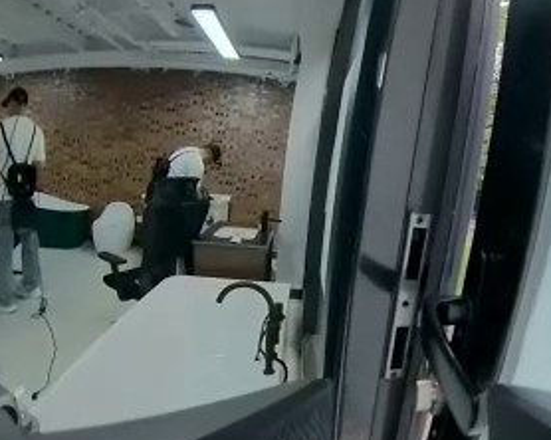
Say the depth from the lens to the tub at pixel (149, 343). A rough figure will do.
Its depth is about 1.2m.
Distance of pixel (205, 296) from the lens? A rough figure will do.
1.6m, roughly.
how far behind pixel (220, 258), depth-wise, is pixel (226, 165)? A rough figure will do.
Depth difference is 2.0m.
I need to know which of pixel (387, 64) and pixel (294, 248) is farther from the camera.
The more distant is pixel (294, 248).
